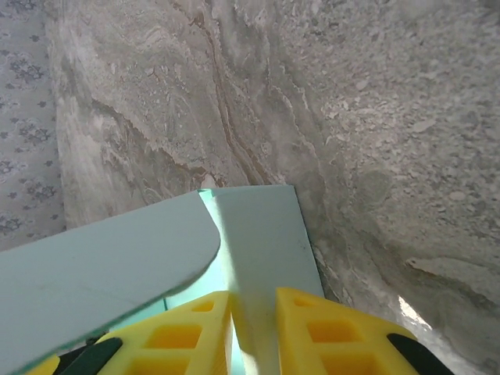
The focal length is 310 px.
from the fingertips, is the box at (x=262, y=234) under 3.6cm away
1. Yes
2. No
1.
